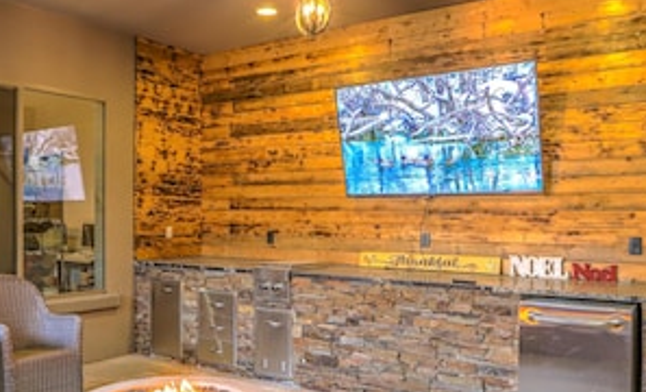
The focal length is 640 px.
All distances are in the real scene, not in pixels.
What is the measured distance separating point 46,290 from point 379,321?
2.78m

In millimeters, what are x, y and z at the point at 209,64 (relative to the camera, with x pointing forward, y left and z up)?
(6626, 1196, 1360)

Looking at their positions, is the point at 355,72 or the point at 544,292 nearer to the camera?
the point at 544,292

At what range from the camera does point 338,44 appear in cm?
579

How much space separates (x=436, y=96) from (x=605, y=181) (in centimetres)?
136

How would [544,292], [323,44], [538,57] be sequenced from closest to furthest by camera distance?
[544,292] → [538,57] → [323,44]

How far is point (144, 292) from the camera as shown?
583 centimetres

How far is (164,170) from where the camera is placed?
6.27 m

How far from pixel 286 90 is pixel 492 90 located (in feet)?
6.72

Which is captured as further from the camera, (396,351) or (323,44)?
(323,44)

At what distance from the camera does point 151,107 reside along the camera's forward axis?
610 centimetres

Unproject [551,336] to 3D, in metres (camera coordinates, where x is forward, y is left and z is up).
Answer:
(3.98, -1.38, -0.87)

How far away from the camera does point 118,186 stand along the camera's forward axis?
575cm

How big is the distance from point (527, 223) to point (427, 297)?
3.44ft

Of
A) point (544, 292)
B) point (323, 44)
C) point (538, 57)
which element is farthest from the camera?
point (323, 44)

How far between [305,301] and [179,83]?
281 centimetres

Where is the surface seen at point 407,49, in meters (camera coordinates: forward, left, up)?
(5.44, -0.69, 1.21)

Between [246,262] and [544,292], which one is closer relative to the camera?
[544,292]

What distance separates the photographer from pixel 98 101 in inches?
220

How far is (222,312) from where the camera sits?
534cm

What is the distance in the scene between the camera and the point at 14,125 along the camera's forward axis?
4958 mm

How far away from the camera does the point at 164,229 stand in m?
6.24

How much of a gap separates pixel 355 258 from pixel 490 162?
1.45m
